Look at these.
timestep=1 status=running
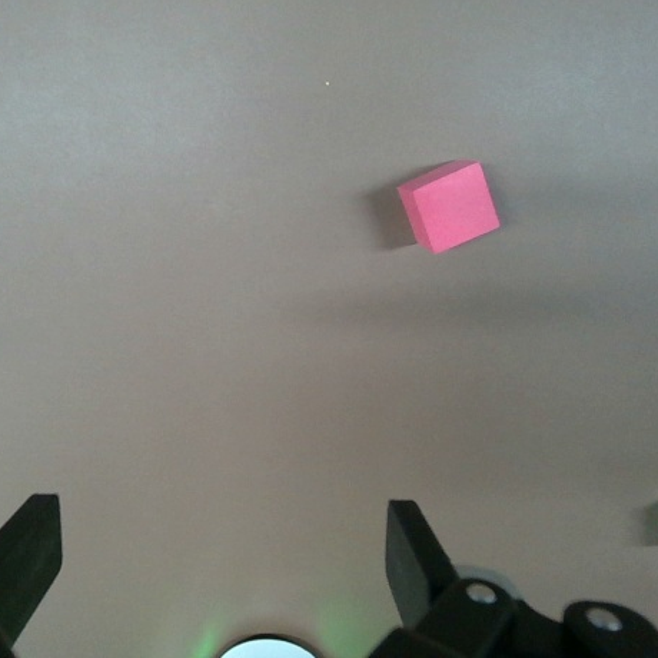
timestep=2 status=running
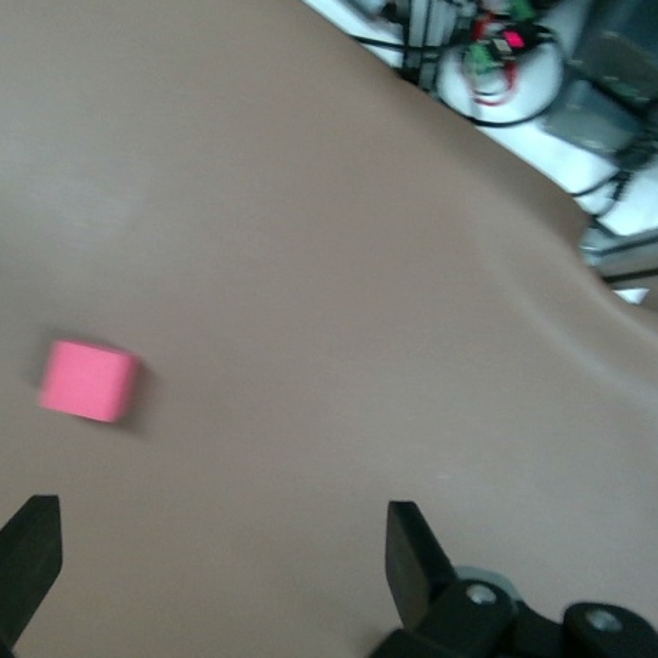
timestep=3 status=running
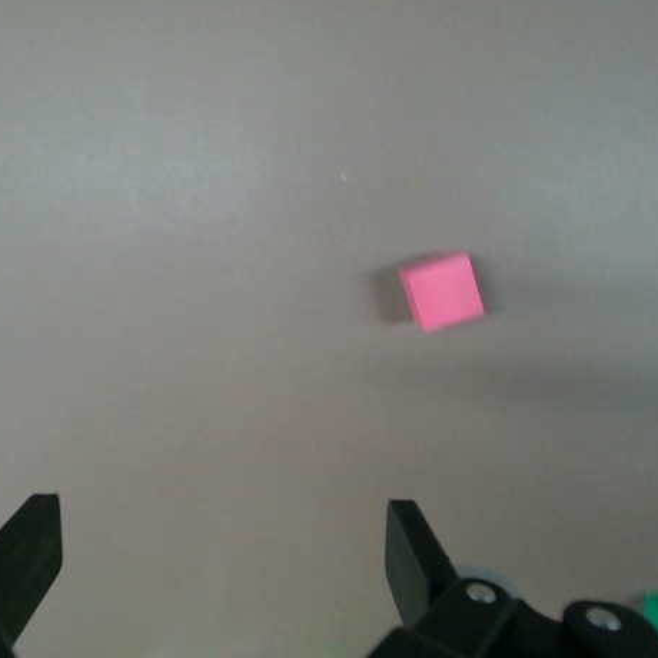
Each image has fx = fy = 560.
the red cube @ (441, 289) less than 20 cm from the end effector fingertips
No
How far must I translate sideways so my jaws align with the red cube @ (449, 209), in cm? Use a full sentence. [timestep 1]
Measured sideways from the fingers, the position of the red cube @ (449, 209) is 17 cm to the right.
